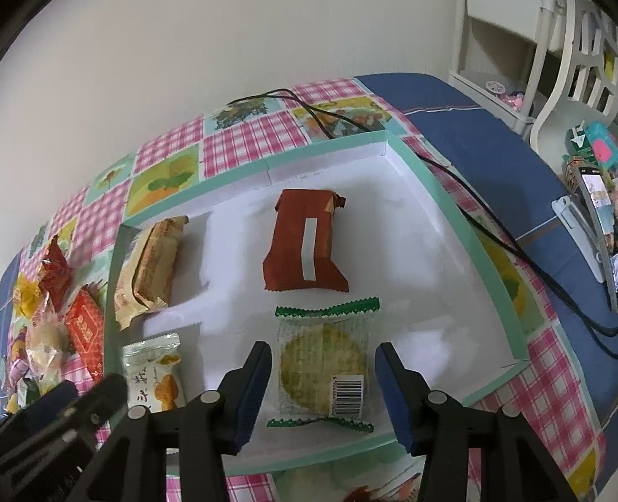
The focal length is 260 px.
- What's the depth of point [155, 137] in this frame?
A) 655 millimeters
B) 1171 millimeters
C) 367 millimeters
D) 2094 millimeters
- C) 367 millimeters
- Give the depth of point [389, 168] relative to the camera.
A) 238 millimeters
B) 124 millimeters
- A) 238 millimeters
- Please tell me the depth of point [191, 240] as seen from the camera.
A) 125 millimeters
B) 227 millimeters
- B) 227 millimeters
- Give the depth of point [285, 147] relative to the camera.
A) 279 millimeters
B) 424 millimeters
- A) 279 millimeters
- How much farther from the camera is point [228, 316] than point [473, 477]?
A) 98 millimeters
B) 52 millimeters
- A) 98 millimeters
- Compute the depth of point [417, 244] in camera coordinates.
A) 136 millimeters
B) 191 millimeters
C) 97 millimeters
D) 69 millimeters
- B) 191 millimeters
